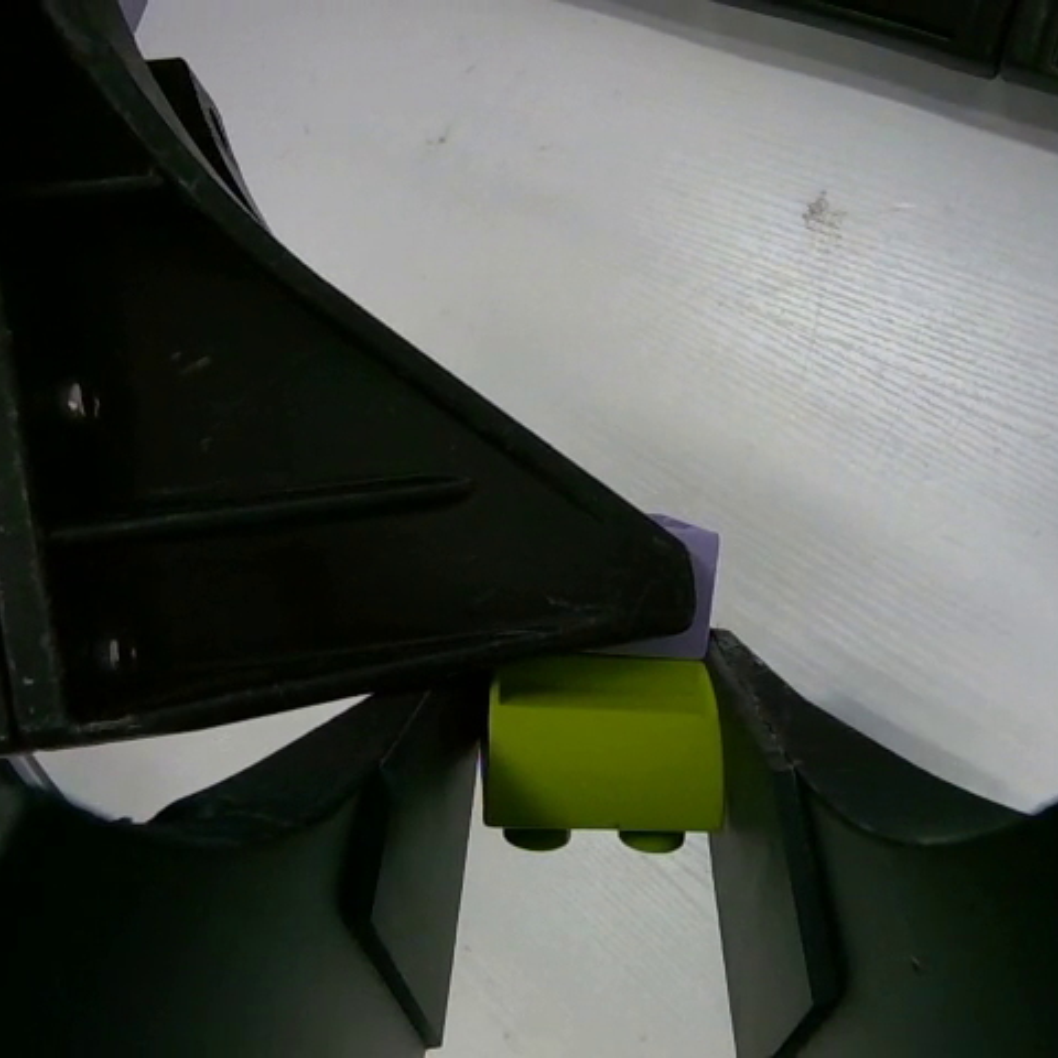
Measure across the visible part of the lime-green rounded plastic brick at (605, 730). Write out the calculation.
Actual size ≈ 2.3 cm
Edges: (603, 828), (607, 656)
Size in the image = sqrt((607 - 603)^2 + (828 - 656)^2) = 172 px
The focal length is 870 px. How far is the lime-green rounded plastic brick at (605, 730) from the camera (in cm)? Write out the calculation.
Depth = focal length * actual size / size in the image = 870 * 2.3 / 172 = 11.6 cm
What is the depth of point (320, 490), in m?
0.107
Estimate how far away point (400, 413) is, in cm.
11.0
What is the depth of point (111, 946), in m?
0.044
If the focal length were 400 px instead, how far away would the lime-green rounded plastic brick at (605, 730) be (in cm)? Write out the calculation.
Depth = focal length * actual size / size in the image = 400 * 2.3 / 172 = 5.3 cm
